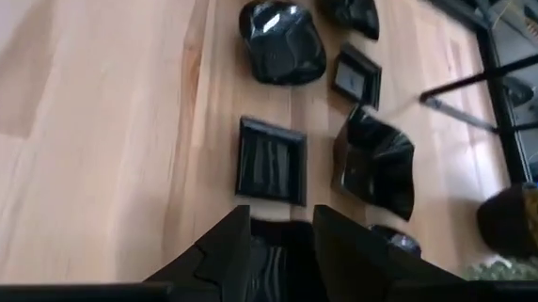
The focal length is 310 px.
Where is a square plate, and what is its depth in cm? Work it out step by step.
Position in the image: (272, 158)
Edge pixels: (270, 199), (275, 125)
Span in pixels = sqrt((275 - 270)**2 + (199 - 125)**2) = 74 px
Real span ~ 6.0 cm
Depth = focal length * real span / span in pixels = 310 * 6.0 / 74 = 25.1 cm
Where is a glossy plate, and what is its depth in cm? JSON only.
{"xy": [276, 268], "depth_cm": 22.7}
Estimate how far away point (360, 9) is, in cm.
33.0
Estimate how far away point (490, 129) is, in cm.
47.1
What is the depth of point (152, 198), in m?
0.200
